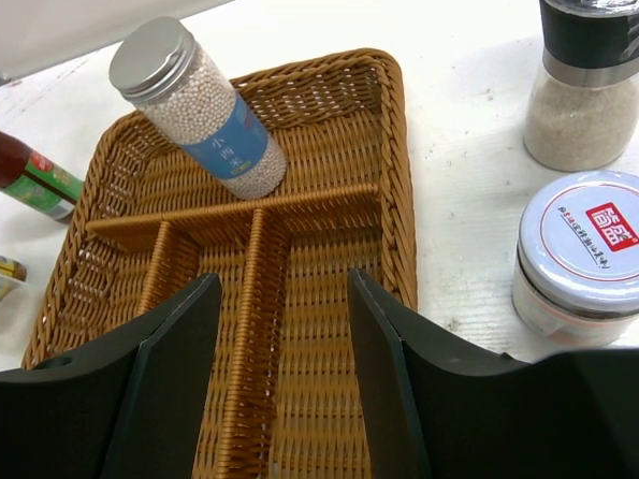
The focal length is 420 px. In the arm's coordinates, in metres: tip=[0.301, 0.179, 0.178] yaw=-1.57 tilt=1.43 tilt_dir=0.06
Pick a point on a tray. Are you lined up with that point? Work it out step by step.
Tray: at (156, 223)
Where the gripper would land if lowered straight down: (387, 367)
Error right in the picture: about -0.157 m
Error up in the picture: about 0.114 m
Picture right, in the arm's axes = (cos(yaw), sin(yaw)) = (cos(-1.57), sin(-1.57)) = (0.001, -1.000)
Picture up, in the arm's axes = (-sin(yaw), cos(yaw)) = (1.000, 0.001)
Move = error right * picture right + error up * picture up = -0.157 * (0.001, -1.000) + 0.114 * (1.000, 0.001) = (0.114, 0.157) m
Goal = tip + move = (0.301, 0.179) + (0.114, 0.157) = (0.415, 0.336) m
Distance to move = sqrt(0.114^2 + 0.157^2) = 0.194 m
Lined up (within 0.02 m)? 0.194 >= 0.02, so no
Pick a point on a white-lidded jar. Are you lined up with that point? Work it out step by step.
White-lidded jar: at (576, 288)
Where the gripper would land if lowered straight down: (387, 367)
Error right in the picture: about 0.100 m
Error up in the picture: about 0.005 m
Picture right, in the arm's axes = (cos(yaw), sin(yaw)) = (cos(-1.57), sin(-1.57)) = (0.001, -1.000)
Picture up, in the arm's axes = (-sin(yaw), cos(yaw)) = (1.000, 0.001)
Move = error right * picture right + error up * picture up = 0.100 * (0.001, -1.000) + 0.005 * (1.000, 0.001) = (0.005, -0.100) m
Goal = tip + move = (0.301, 0.179) + (0.005, -0.100) = (0.306, 0.079) m
Distance to move = sqrt(0.005^2 + (-0.100)^2) = 0.100 m
Lined up (within 0.02 m)? 0.100 >= 0.02, so no
